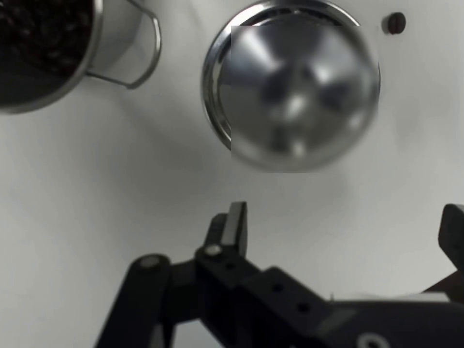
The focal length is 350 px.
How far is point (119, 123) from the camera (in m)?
0.214
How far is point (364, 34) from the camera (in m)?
0.193
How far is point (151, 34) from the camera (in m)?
0.190
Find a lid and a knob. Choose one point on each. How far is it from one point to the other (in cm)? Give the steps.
Lid: pixel (291, 81), depth ≈ 19.8 cm
Knob: pixel (295, 104), depth ≈ 20.3 cm
Offset across the image ≈ 1.2 cm
Depth offset = 20.3 - 19.8 = 0.5 cm
Total distance = sqrt(offset across the image^2 + depth offset^2) = sqrt(1.2^2 + 0.5^2) = 1.3 cm
